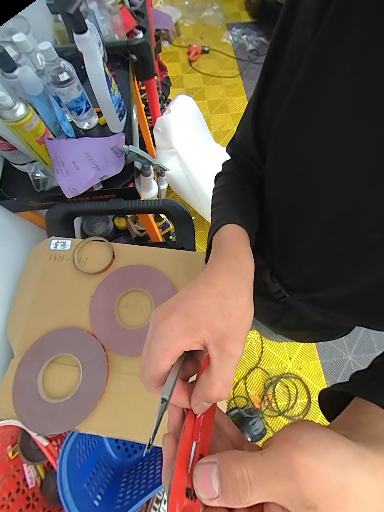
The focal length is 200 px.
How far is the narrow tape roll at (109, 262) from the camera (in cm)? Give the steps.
Edges: (72, 255), (115, 255)
Actual size ≈ 9.7 cm
Size in pixels = 115 - 72 = 43 px
Depth = focal length · actual size / size in pixels = 200 · 9.7 / 43 = 45.1 cm
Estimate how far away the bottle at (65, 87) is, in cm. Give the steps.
Edges: (45, 41), (90, 130)
Actual size ≈ 25.2 cm
Size in pixels = √((90 - 45)² + (130 - 41)²) = 100 px
Depth = focal length · actual size / size in pixels = 200 · 25.2 / 100 = 50.4 cm
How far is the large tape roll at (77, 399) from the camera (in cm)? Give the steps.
Edges: (60, 328), (60, 433)
Actual size ≈ 19.7 cm
Size in pixels = 433 - 328 = 105 px
Depth = focal length · actual size / size in pixels = 200 · 19.7 / 105 = 37.5 cm
